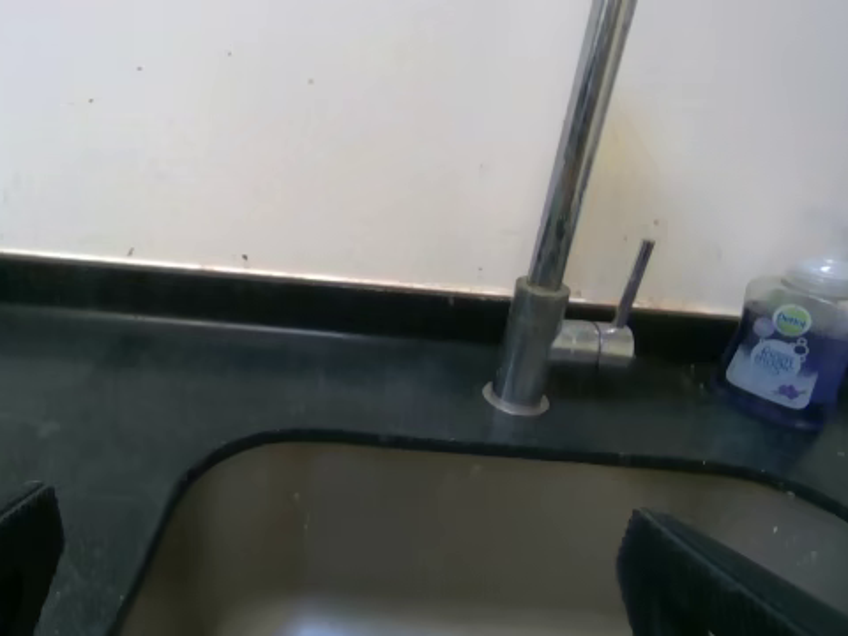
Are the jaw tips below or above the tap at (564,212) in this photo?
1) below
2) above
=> 1
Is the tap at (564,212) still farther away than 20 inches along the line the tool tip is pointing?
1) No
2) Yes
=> 1
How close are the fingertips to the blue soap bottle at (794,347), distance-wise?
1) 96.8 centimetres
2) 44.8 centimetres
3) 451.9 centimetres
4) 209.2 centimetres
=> 2
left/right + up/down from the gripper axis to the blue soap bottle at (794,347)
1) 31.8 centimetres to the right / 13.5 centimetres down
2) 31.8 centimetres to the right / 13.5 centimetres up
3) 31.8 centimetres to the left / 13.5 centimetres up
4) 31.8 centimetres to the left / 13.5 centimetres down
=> 1
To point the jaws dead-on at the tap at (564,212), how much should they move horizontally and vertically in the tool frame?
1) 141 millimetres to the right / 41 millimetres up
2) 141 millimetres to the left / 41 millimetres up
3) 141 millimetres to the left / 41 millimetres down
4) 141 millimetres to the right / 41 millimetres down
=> 4
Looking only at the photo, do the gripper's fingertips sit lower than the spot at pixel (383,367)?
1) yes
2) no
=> 1
